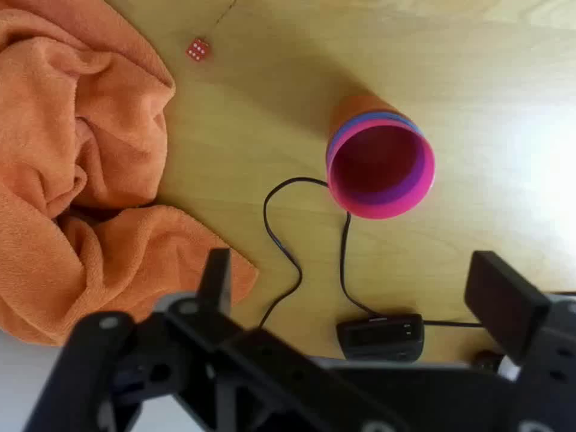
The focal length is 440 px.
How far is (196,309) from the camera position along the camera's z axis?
112mm

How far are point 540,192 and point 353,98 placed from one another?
217mm

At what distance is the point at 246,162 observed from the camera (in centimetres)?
44.9

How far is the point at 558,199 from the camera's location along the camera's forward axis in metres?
0.459

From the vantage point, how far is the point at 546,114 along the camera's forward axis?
41.6cm

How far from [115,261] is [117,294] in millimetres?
33

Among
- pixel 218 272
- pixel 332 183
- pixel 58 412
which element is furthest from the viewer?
pixel 332 183

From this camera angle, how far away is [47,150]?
0.355 meters

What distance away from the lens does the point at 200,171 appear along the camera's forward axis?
1.498 feet

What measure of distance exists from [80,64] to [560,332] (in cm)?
38.5

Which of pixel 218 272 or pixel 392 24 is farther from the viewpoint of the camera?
pixel 392 24

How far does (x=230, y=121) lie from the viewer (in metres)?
0.428

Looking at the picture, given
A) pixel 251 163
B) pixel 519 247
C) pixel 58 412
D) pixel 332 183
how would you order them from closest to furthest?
1. pixel 58 412
2. pixel 332 183
3. pixel 251 163
4. pixel 519 247

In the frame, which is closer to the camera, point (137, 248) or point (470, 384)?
point (470, 384)

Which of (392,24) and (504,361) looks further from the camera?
(504,361)

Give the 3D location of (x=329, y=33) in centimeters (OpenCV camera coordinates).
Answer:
(3.6, -15.9, 38.6)

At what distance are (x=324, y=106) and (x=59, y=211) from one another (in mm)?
266

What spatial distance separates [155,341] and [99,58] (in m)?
0.337

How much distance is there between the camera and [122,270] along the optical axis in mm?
403

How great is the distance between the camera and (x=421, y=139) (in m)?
0.322

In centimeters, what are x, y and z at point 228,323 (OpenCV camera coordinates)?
(-1.4, 2.6, 10.6)

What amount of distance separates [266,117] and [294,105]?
2.9 centimetres

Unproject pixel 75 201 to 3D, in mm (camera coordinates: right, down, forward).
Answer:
(-221, -15, 446)
